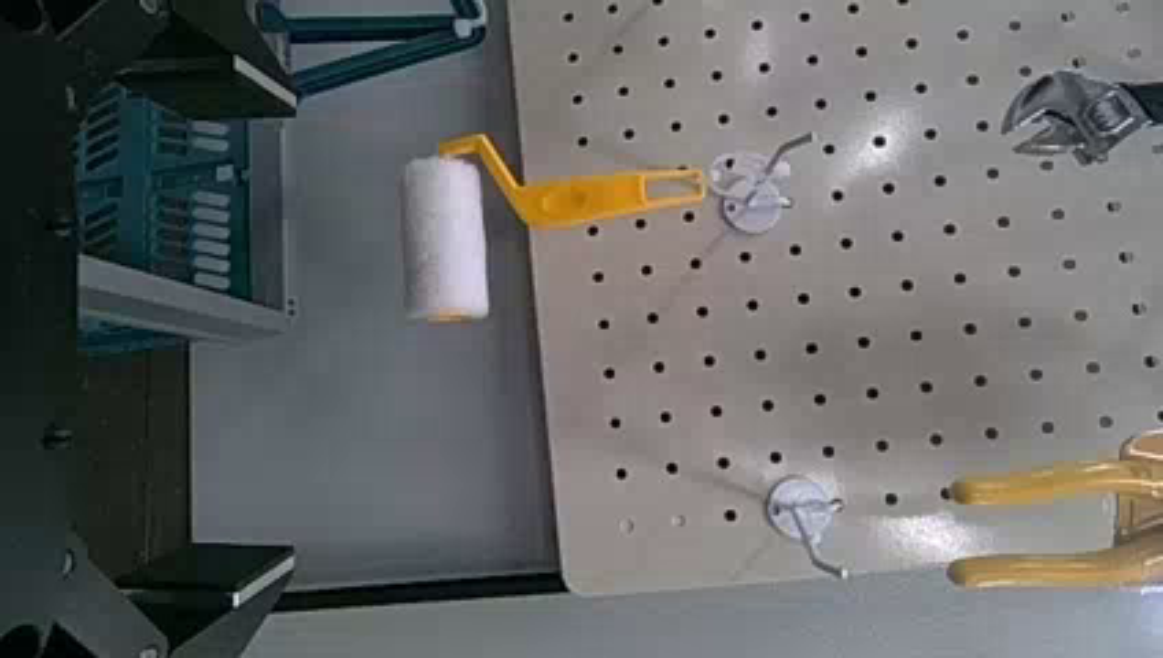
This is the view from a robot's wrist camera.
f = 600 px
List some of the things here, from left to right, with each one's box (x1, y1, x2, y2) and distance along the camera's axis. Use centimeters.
1. teal plastic basket: [77, 85, 252, 354], 30.9 cm
2. yellow paint roller: [400, 134, 705, 324], 28.6 cm
3. white pegboard: [510, 0, 1163, 595], 33.1 cm
4. metal wall hook: [710, 132, 815, 233], 34.7 cm
5. metal wall hook: [768, 477, 850, 578], 32.3 cm
6. yellow-handled pliers: [949, 430, 1163, 589], 23.4 cm
7. metal adjustable wrench: [1001, 71, 1163, 164], 24.8 cm

